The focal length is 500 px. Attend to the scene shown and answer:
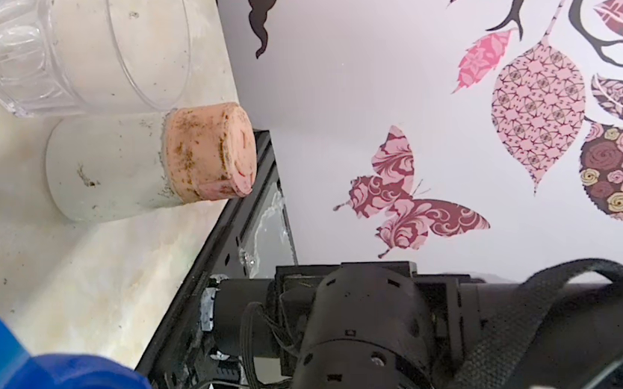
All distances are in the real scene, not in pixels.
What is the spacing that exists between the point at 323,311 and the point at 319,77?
487 millimetres

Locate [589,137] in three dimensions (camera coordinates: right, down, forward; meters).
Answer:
(0.305, -0.066, 0.699)

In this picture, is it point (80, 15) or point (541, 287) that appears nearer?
point (80, 15)

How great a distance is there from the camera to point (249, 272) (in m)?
0.58

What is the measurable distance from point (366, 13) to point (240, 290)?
380 mm

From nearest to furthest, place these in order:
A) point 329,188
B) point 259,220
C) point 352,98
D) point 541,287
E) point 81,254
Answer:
point 541,287 < point 81,254 < point 259,220 < point 352,98 < point 329,188

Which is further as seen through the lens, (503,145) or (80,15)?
(503,145)

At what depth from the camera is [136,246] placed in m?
0.37

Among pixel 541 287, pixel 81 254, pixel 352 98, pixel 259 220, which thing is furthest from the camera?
pixel 352 98

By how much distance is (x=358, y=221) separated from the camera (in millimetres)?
791

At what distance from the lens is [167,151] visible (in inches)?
9.99

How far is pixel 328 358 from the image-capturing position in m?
0.23

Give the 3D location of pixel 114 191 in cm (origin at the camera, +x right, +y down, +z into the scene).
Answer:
(-10.9, -0.1, 26.3)

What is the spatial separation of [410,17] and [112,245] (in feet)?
1.55

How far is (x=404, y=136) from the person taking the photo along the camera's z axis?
2.380 feet

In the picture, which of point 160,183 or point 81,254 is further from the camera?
point 81,254

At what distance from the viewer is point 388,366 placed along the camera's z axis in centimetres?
22.8

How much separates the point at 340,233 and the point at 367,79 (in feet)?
0.74

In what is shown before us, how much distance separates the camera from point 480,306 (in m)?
0.25

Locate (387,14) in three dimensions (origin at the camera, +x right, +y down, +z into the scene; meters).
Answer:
(0.086, -0.210, 0.659)

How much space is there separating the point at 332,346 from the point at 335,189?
0.54 meters

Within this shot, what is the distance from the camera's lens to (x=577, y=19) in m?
0.64

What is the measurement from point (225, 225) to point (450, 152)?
0.33 m
